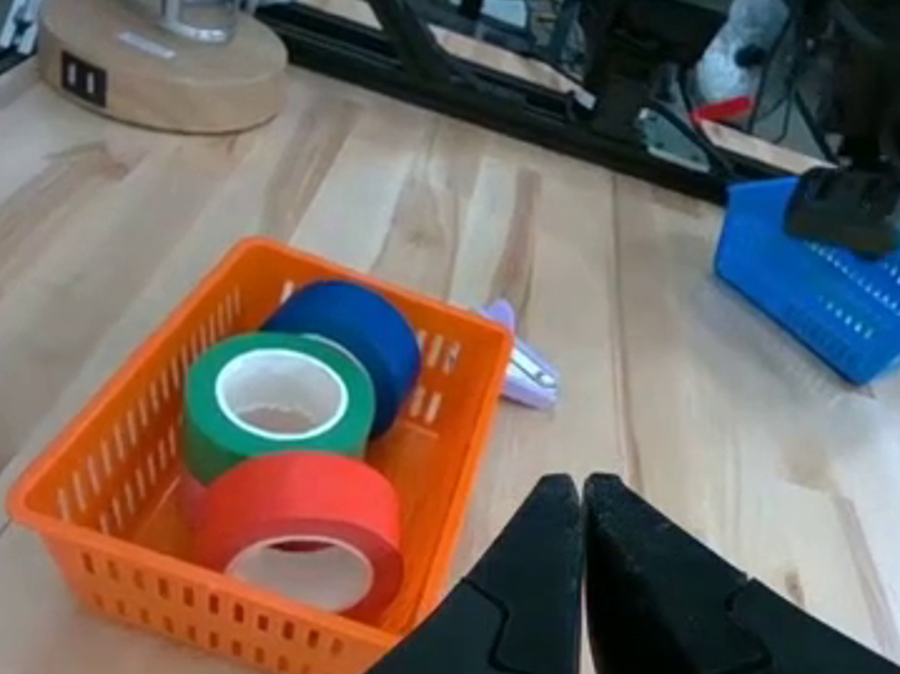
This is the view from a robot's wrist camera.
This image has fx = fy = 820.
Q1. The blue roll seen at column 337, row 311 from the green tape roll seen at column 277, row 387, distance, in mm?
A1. 38 millimetres

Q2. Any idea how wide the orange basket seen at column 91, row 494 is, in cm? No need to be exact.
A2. 11 centimetres

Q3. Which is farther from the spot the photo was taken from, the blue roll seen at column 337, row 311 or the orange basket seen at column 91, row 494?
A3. The blue roll

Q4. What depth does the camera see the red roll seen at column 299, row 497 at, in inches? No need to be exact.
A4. 9 inches

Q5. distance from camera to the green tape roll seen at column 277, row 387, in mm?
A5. 275 millimetres

